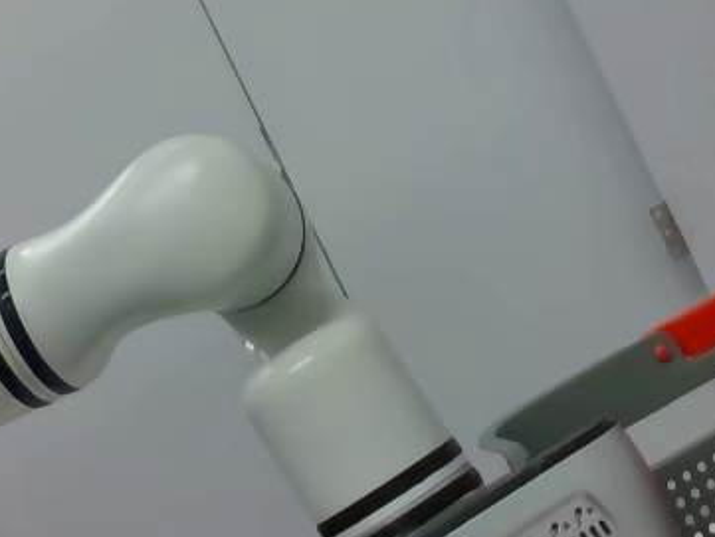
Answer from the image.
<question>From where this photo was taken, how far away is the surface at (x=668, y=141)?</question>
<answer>36.4 inches.</answer>
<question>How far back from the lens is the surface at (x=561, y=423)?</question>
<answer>24.6 inches.</answer>
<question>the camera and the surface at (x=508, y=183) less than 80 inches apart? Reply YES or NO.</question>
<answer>YES.</answer>
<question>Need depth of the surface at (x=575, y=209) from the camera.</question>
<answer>38.5 inches.</answer>
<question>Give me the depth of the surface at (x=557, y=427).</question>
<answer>24.6 inches.</answer>
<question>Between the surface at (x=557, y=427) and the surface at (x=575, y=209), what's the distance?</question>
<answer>15.1 inches.</answer>
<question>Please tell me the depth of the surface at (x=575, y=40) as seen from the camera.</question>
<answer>38.4 inches.</answer>
